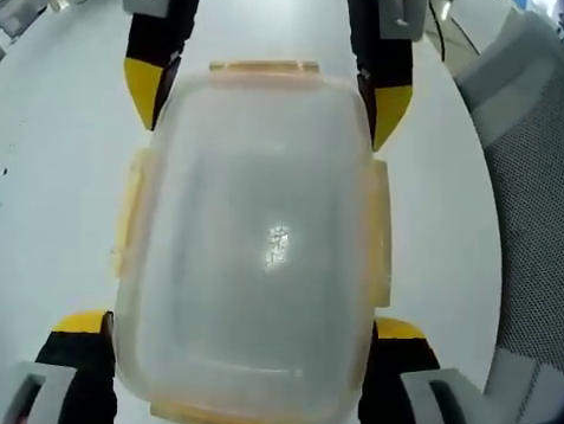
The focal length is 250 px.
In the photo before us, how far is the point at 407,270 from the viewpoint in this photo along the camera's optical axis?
166 millimetres

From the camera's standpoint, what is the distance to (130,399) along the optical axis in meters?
0.13

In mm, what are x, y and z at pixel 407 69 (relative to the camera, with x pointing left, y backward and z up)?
(-57, -86, 60)

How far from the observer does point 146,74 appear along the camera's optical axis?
0.09 metres

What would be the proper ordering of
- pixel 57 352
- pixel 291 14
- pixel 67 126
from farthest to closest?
pixel 291 14 > pixel 67 126 > pixel 57 352

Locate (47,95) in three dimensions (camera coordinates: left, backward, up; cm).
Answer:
(34.5, -22.0, 17.6)

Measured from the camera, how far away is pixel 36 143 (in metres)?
0.20

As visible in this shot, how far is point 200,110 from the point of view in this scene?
17.5 cm

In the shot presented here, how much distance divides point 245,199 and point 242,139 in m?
0.05

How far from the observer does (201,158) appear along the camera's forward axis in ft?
0.58

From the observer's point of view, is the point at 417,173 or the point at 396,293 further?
the point at 417,173

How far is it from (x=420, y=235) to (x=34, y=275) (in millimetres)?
355

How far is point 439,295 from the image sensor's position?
0.16 m

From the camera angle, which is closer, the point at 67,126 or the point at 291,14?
the point at 67,126

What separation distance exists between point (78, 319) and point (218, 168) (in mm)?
136

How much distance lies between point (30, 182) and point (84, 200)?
0.381ft

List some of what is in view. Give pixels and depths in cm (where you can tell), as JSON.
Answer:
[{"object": "clear container", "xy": [252, 251]}, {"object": "white bench", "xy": [34, 216], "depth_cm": 16.9}]

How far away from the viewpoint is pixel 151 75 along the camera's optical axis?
86mm
